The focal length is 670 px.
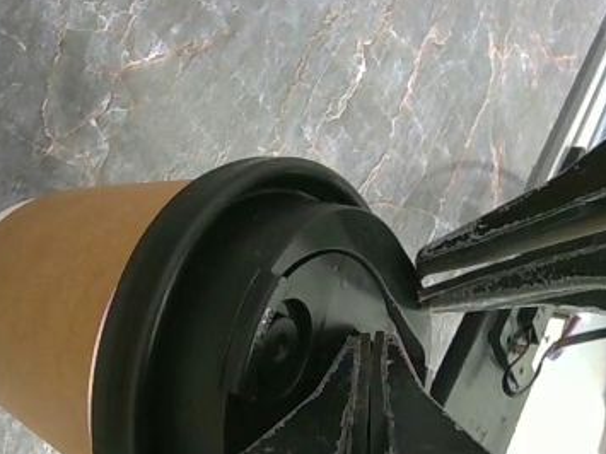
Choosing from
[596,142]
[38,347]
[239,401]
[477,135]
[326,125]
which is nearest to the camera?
[239,401]

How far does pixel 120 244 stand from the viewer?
0.125 metres

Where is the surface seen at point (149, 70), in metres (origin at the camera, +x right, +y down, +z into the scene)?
(-0.049, -0.050, 0.225)

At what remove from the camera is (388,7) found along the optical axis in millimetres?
322

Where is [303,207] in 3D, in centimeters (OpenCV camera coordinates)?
(0.0, -0.4, 13.1)

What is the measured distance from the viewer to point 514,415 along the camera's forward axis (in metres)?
0.482

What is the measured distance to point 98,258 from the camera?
5.03 inches

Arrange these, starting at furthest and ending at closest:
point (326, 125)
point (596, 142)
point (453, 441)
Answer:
point (596, 142)
point (326, 125)
point (453, 441)

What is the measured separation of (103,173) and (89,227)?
0.262 ft

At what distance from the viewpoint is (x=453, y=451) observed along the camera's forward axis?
3.24 inches

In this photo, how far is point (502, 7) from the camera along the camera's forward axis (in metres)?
0.415

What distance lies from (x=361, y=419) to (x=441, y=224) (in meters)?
0.295

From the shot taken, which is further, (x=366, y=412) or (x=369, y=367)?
(x=369, y=367)

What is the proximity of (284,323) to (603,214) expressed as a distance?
64mm

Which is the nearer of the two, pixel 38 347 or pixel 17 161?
pixel 38 347

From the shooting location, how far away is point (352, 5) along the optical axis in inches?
11.84

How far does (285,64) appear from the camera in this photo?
0.272 metres

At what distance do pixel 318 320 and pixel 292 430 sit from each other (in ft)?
0.125

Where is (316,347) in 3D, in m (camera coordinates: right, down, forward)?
(0.003, 0.023, 0.128)

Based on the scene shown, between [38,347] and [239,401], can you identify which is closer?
[239,401]

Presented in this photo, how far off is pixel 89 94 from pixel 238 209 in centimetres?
10.2

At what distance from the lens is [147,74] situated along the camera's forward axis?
224 mm

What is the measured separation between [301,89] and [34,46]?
0.367 ft
